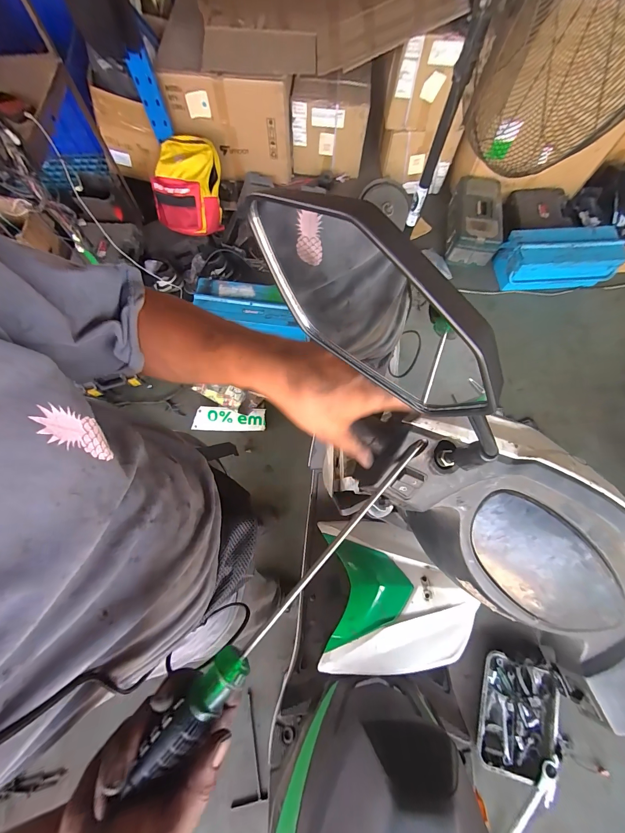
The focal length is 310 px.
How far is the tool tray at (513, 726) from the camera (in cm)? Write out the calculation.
Opposite edges: (526, 660), (513, 779)
Real size parallel to the image plane ≈ 43.0 cm
Apparent size = √((526 - 513)² + (779 - 660)²) = 120 px
Depth = focal length × real size / apparent size = 310 × 43.0 / 120 = 111.1 cm
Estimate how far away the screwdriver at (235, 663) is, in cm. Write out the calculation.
Opposite edges: (417, 441), (152, 779)
Real size parallel to the image plane ≈ 36.3 cm
Apparent size = √((417 - 152)² + (779 - 441)²) = 429 px
Depth = focal length × real size / apparent size = 310 × 36.3 / 429 = 26.2 cm
